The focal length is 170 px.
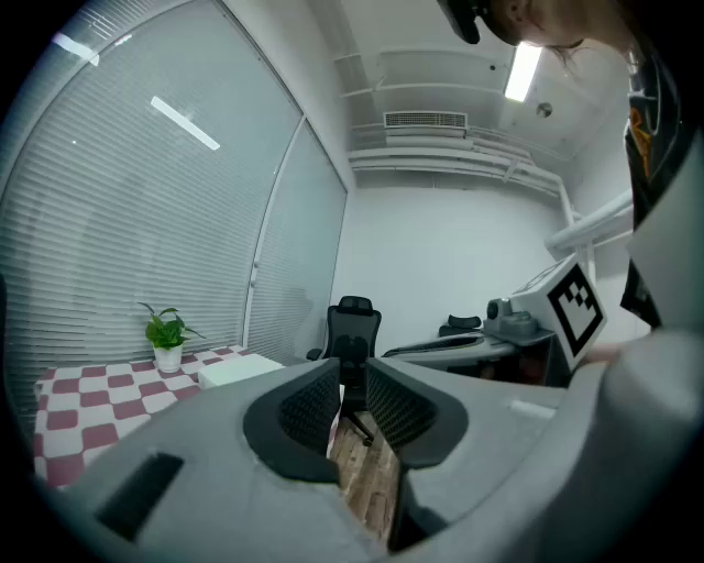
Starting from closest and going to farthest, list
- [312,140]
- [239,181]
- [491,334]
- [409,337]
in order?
[491,334]
[239,181]
[312,140]
[409,337]

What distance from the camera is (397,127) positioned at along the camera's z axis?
4.733 ft

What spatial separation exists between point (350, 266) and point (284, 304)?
1.00 metres

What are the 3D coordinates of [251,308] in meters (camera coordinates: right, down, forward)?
(-0.581, 0.170, 0.861)

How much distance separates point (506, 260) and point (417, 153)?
1.71m

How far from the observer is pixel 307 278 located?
1.43m

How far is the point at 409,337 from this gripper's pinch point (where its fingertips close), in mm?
1855

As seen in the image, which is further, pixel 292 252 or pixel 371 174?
pixel 371 174

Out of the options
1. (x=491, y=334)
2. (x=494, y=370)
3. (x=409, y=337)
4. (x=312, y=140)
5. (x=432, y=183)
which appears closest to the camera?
(x=494, y=370)

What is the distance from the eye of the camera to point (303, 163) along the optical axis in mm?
1128

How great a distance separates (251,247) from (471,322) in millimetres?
2026

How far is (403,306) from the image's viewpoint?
5.947 feet

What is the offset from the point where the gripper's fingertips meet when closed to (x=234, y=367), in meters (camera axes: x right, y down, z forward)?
(-0.372, 0.222, 0.304)

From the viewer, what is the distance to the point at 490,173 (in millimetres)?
1458

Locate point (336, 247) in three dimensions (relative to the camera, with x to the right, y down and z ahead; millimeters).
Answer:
(-197, -373, 1963)

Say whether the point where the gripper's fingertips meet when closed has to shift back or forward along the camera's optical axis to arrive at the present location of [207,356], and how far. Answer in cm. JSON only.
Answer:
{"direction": "forward", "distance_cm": 41.5}

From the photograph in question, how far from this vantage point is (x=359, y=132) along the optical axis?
188.3cm

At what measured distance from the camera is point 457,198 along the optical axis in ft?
6.22

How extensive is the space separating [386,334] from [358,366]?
1.646 feet

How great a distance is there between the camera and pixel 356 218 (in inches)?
81.84

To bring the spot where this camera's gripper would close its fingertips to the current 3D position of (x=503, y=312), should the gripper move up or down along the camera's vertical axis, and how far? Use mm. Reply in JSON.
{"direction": "up", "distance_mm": 20}

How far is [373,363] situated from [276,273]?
3.561 feet

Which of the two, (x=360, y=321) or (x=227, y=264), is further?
(x=360, y=321)

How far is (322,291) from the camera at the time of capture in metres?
1.74

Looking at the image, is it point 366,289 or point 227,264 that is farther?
point 366,289

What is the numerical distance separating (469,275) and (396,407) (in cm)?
213.7

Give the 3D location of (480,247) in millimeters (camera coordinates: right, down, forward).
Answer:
(1579, -384, 1741)
